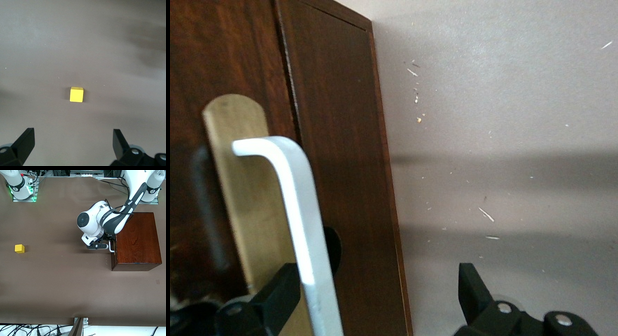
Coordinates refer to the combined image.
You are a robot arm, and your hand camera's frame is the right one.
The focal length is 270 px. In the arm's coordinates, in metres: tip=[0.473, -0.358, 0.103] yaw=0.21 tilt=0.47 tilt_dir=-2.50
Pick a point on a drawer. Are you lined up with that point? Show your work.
Drawer: at (332, 176)
Where the gripper would land: (432, 208)
Gap right in the picture ~ -0.047 m
Gap up in the picture ~ 0.050 m
Picture right, in the arm's axes = (cos(yaw), sin(yaw)) = (cos(0.21), sin(0.21)) = (0.978, 0.208)
Picture up, in the arm's axes = (-sin(yaw), cos(yaw)) = (-0.208, 0.978)
Move = gap right * picture right + gap up * picture up = -0.047 * (0.978, 0.208) + 0.050 * (-0.208, 0.978) = (-0.056, 0.039) m
Target = tip + move = (0.473, -0.358) + (-0.056, 0.039) = (0.417, -0.319) m
Length of the move = sqrt((-0.056)**2 + 0.039**2) = 0.068 m
Lined up (within 0.02 m)? 0.068 >= 0.02, so no
